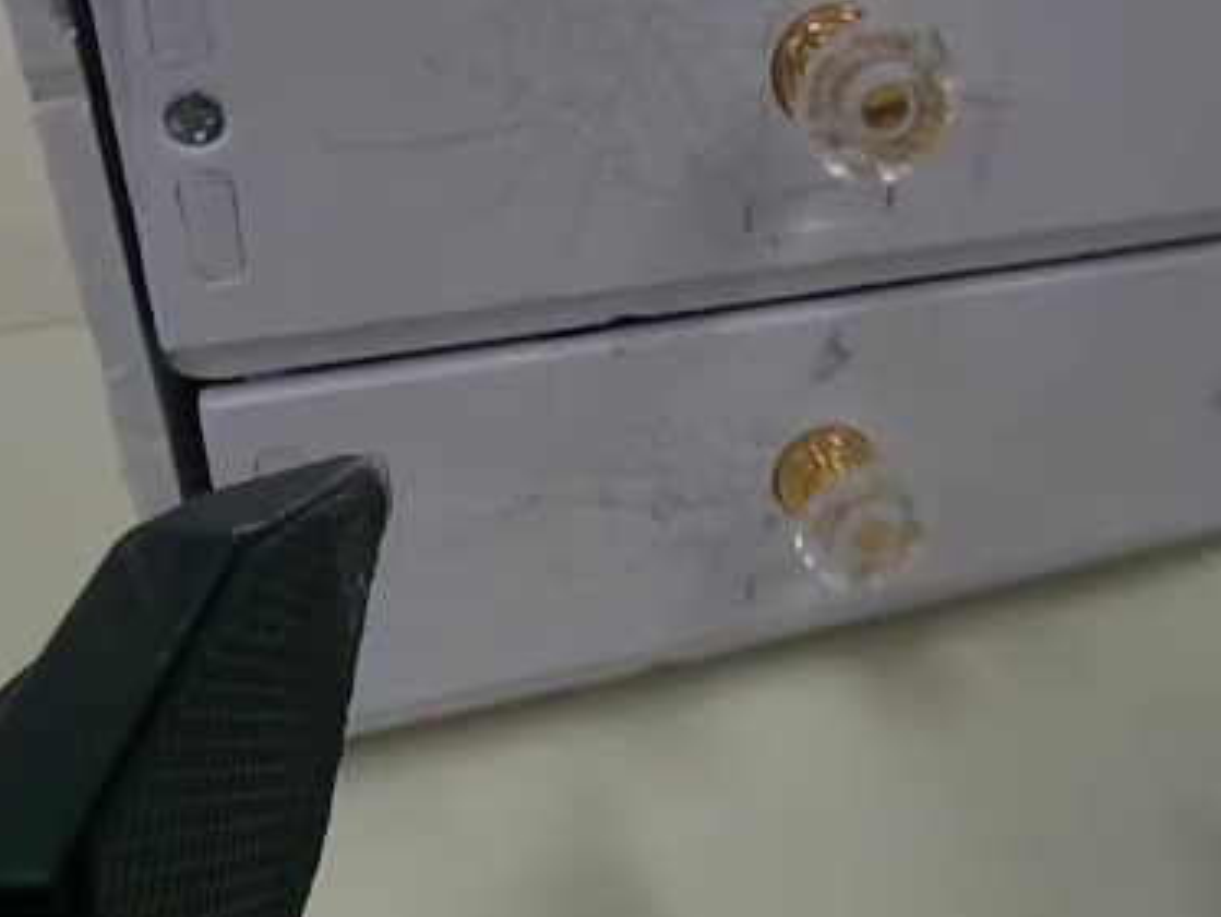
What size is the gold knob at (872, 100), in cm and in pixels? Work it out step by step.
Physical span ≈ 2.0 cm
Endpoints: (773, 67), (947, 125)
Apparent span = √((947 - 773)² + (125 - 67)²) = 183 px
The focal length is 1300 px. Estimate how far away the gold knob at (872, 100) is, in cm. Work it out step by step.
Distance from the camera = focal length × physical span / apparent span = 1300 × 2.0 / 183 = 14.2 cm
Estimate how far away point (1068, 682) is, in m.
0.18
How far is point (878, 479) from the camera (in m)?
0.17
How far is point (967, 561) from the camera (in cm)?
18.7
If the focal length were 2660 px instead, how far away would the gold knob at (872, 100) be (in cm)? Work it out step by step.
Distance from the camera = focal length × physical span / apparent span = 2660 × 2.0 / 183 = 29.1 cm
